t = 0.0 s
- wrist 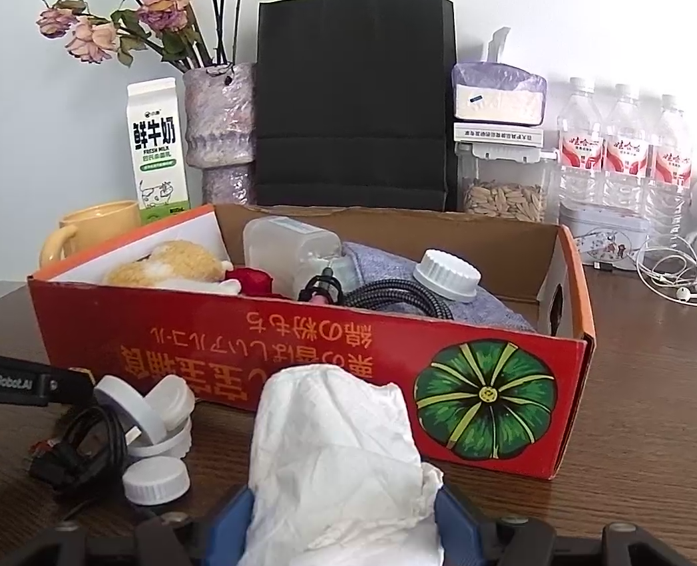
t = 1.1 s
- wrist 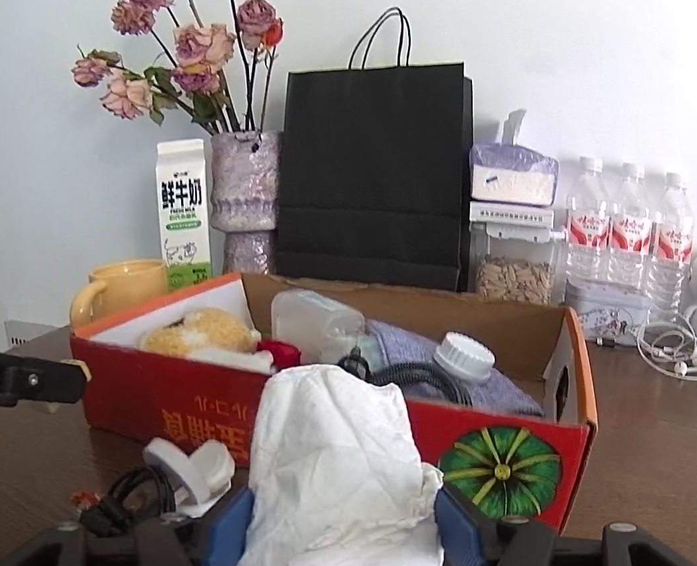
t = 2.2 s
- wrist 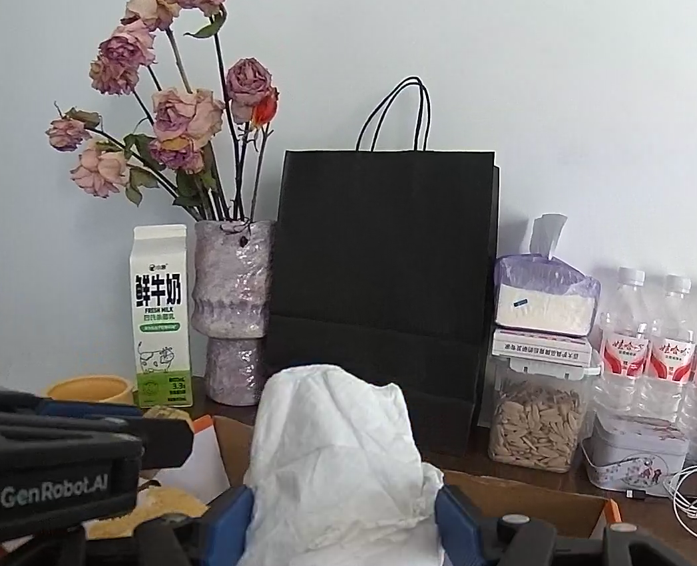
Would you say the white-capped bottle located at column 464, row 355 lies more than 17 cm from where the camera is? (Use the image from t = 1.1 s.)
yes
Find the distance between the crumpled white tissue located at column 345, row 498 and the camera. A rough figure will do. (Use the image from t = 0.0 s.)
Somewhere near 13 cm.
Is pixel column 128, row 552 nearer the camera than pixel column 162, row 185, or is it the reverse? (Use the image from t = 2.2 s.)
Pixel column 128, row 552, it seems.
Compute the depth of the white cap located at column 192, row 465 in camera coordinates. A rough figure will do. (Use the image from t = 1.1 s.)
22 cm or so.
